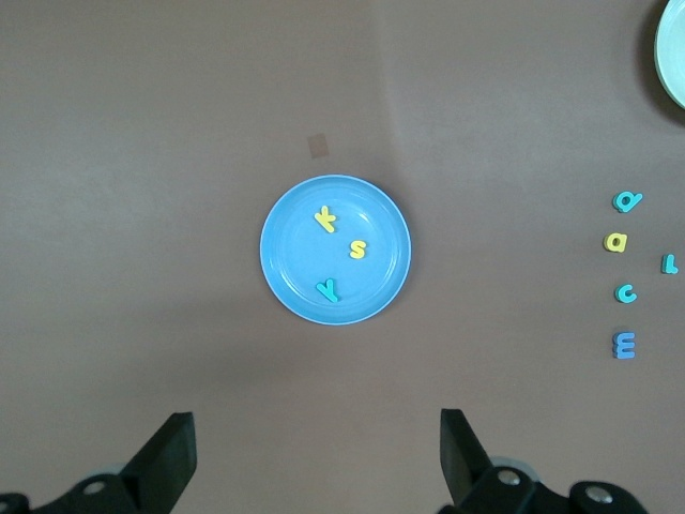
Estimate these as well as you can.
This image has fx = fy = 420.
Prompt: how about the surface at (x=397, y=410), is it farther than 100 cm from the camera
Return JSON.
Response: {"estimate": false}

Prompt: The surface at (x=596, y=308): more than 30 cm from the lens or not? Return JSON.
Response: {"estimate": true}

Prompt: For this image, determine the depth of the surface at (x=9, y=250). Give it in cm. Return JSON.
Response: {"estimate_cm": 57.8}

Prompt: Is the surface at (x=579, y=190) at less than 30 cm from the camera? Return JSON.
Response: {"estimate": false}

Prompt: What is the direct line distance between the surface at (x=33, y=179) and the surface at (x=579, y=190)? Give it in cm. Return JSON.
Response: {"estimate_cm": 74.1}

